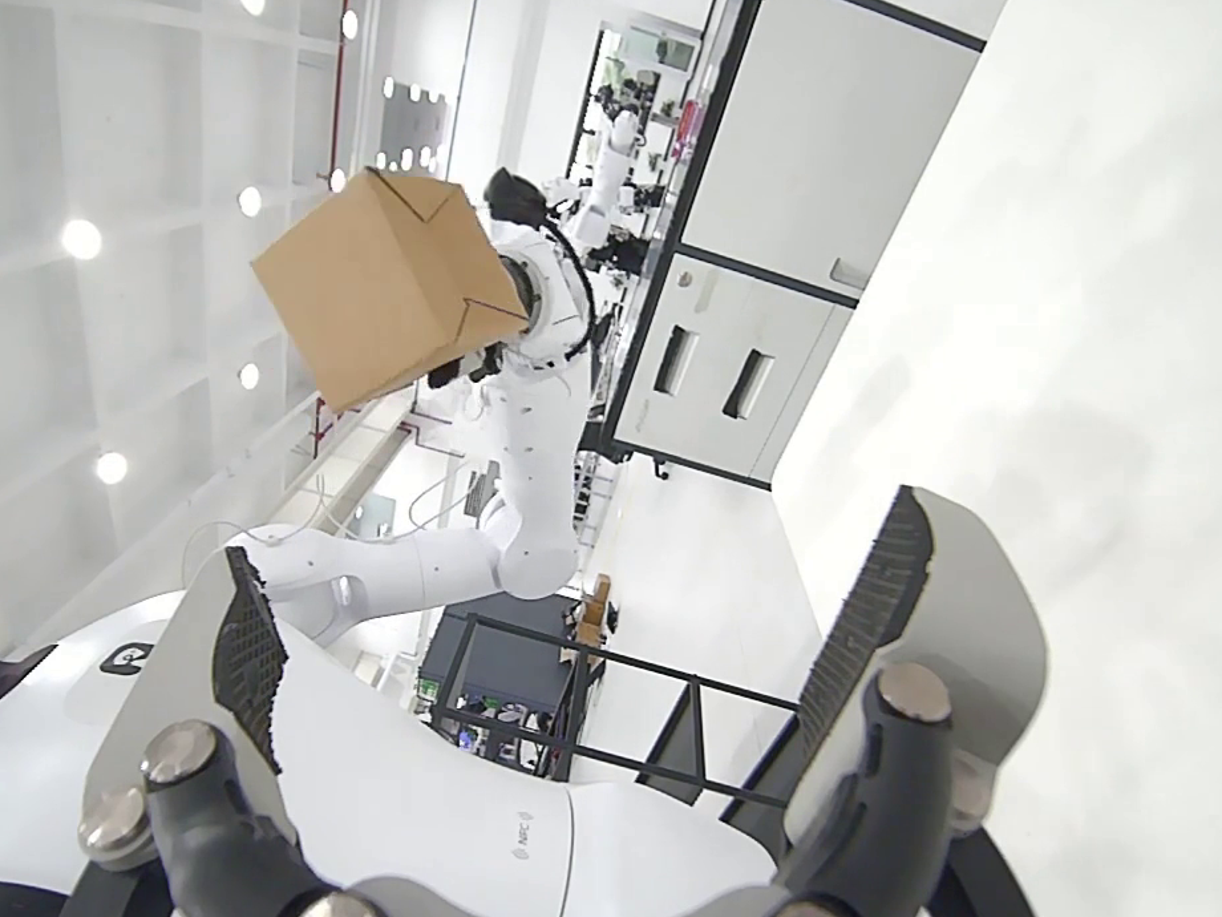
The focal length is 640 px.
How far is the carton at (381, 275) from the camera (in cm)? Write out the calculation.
Real size ~ 8.3 cm
Edges: (331, 196), (439, 366)
Size in the image = sqrt((439 - 331)**2 + (366 - 196)**2) = 201 px
Distance = focal length * real size / size in the image = 640 * 8.3 / 201 = 26.4 cm
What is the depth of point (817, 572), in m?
0.655
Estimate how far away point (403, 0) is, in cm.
566.4
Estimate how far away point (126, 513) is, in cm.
497.0
